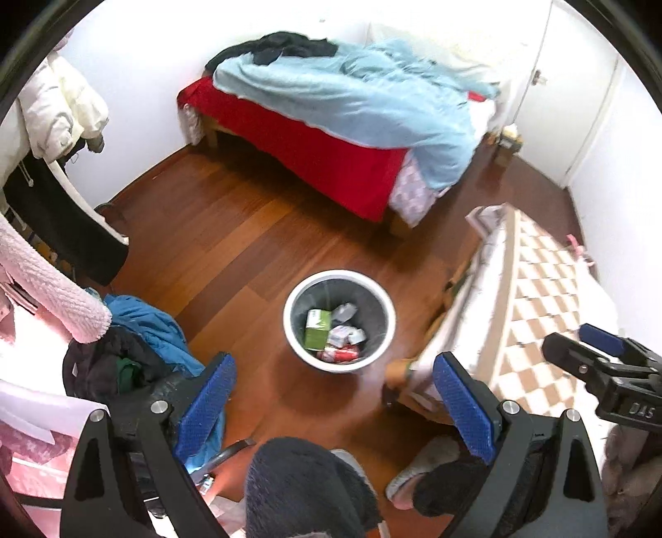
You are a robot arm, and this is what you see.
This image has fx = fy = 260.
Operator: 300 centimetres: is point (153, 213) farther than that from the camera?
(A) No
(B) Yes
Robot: (A)
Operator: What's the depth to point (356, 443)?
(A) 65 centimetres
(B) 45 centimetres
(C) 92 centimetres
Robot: (A)
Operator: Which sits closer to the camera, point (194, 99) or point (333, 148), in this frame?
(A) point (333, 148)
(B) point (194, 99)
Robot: (A)
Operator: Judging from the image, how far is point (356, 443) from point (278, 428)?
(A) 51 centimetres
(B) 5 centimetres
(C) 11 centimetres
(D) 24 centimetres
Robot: (D)
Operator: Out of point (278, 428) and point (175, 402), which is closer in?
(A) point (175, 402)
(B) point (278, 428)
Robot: (A)
